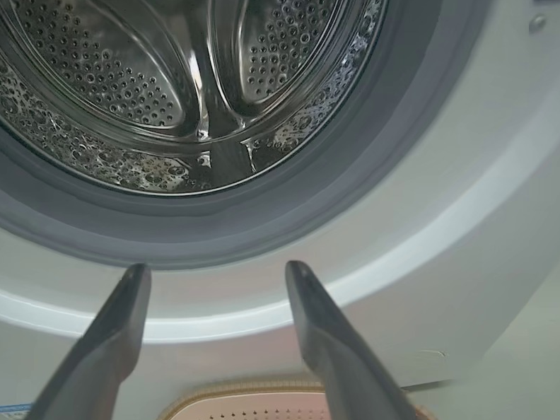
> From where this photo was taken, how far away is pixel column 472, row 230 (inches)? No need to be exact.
10 in.
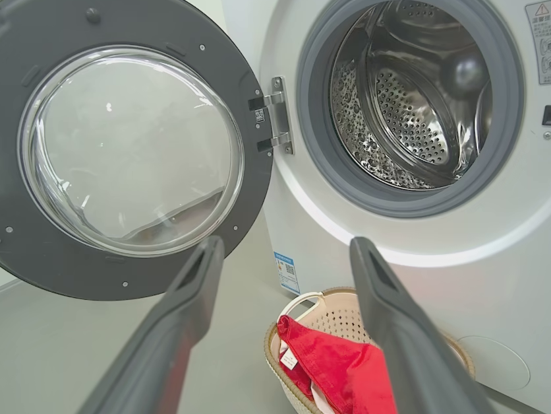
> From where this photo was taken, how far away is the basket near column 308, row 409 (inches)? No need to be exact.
17 in.
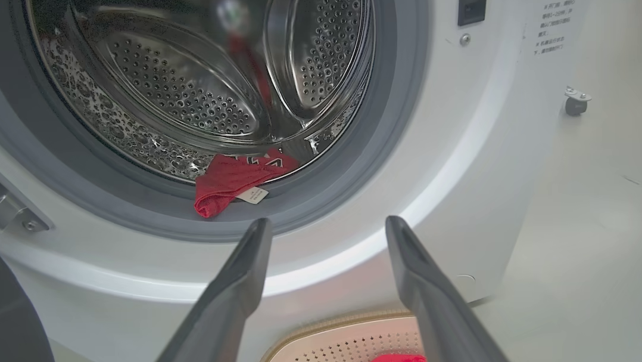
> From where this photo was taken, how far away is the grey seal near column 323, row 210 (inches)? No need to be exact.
11 in.
